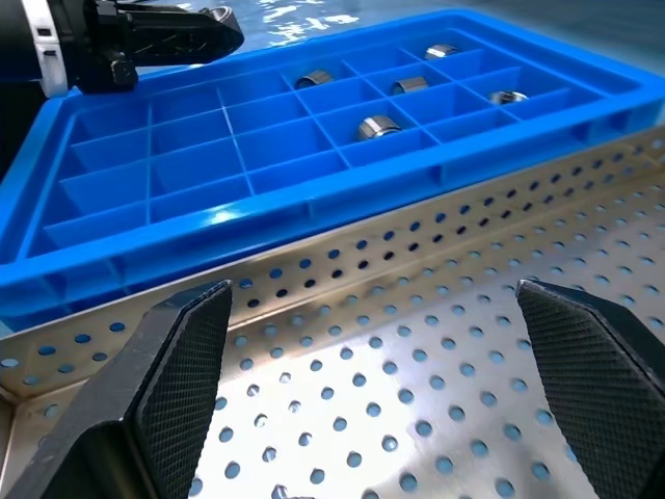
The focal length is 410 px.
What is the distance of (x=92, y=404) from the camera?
57mm

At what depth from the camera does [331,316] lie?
0.693 feet

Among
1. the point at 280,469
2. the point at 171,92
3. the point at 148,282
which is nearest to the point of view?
the point at 280,469

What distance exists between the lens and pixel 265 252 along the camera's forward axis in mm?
190

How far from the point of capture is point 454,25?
1.290 feet

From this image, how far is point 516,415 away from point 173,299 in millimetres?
147

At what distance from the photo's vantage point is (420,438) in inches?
6.38

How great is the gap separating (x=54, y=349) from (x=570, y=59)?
357 mm

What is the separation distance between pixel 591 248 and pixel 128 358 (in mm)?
244

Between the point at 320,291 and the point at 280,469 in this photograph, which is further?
the point at 320,291

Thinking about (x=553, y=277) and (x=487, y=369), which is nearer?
(x=487, y=369)

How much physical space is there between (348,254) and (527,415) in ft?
0.348

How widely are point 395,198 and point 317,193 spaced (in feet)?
0.147

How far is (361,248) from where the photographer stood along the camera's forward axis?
212mm

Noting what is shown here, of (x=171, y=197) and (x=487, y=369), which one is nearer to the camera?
(x=487, y=369)

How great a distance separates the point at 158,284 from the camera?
0.617 feet

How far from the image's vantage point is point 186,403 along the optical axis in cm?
7.1

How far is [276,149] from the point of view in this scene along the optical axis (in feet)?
0.957

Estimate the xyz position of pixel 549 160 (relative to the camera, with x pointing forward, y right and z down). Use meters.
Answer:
(0.231, 0.127, -0.051)

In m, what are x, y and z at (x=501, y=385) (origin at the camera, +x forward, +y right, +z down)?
(0.174, 0.075, 0.058)

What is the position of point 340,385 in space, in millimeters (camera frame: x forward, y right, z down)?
(183, 7, 60)

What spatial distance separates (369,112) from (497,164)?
0.373 ft

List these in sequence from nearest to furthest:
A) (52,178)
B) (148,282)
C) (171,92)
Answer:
(148,282)
(52,178)
(171,92)
